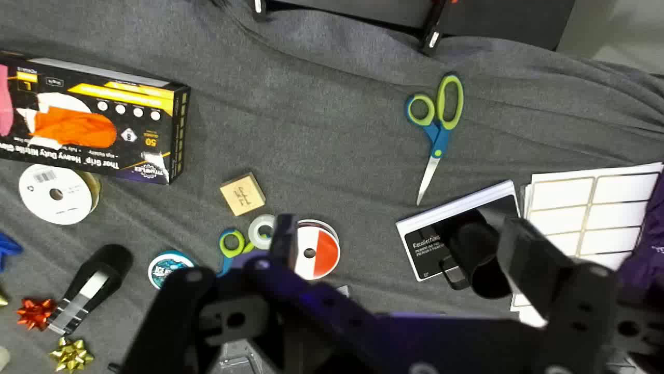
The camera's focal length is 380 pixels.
| the surface at 575,99 depth value (metres) | 0.56 |
| the surface at 517,75 distance from the surface at 433,163 (metres) | 0.17 |
| the surface at 517,75 or the surface at 315,269 farther away | surface at 315,269 |
